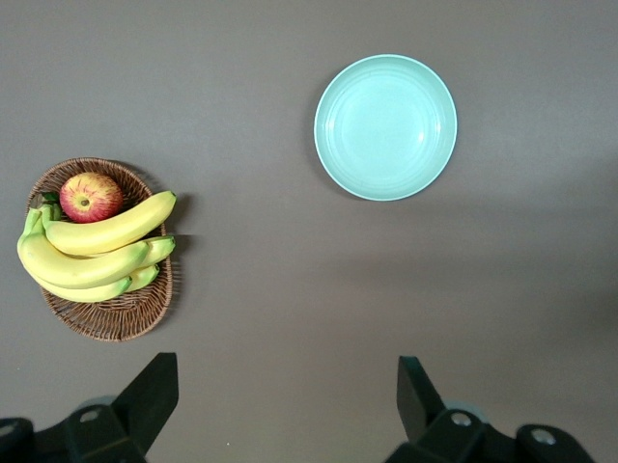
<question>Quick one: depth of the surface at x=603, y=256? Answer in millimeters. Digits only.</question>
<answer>573</answer>
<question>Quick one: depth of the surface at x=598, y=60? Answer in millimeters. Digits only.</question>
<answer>523</answer>
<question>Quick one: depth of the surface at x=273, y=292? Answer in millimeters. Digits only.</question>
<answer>588</answer>
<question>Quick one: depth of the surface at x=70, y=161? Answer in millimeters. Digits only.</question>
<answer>523</answer>
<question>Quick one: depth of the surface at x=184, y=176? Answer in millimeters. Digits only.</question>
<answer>558</answer>
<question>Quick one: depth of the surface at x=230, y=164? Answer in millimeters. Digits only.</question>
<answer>554</answer>
